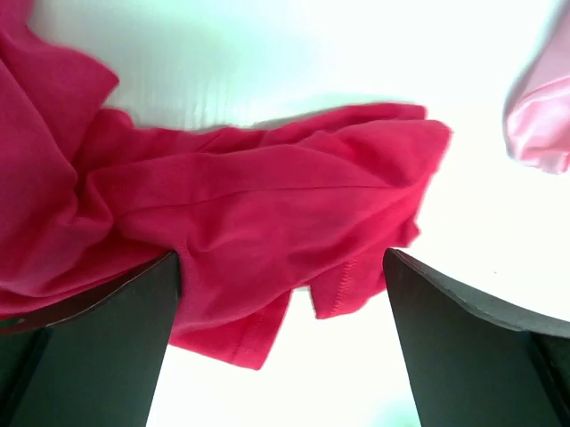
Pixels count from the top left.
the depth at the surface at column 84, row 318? around 7.9 cm
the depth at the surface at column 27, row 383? around 6.2 cm
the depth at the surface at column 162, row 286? around 12.6 cm
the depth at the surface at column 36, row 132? around 14.0 cm
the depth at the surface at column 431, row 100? around 22.5 cm
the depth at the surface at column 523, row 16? around 23.2 cm
